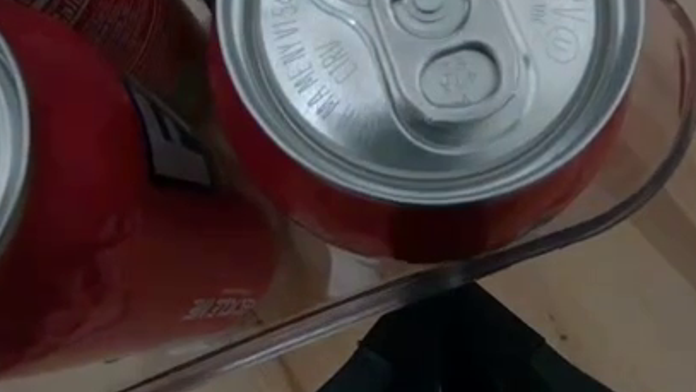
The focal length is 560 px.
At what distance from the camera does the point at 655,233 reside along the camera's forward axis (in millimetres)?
183

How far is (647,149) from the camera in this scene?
0.188m

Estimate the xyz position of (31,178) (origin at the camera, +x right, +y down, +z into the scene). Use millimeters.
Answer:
(-44, -2, 78)

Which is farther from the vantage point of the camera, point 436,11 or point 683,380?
point 683,380

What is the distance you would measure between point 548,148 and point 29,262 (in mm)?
76

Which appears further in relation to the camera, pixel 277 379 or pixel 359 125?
pixel 277 379

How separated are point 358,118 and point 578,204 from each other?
13.4 cm

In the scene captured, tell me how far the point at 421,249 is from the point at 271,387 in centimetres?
12.2

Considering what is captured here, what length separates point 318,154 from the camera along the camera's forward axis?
0.262 feet

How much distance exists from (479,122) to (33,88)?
0.064 meters

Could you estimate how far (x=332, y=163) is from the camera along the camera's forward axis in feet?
0.261

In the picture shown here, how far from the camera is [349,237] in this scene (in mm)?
91

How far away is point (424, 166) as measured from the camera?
0.079 meters

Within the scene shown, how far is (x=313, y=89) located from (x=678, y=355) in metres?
0.162

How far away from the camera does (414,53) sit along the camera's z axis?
77 mm

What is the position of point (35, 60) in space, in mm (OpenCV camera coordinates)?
(-46, -20, 82)

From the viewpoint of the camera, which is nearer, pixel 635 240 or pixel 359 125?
pixel 359 125

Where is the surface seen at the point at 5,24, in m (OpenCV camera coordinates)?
(-0.050, -0.025, 0.083)

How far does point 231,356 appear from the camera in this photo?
0.193 metres

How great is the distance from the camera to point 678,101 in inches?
7.47
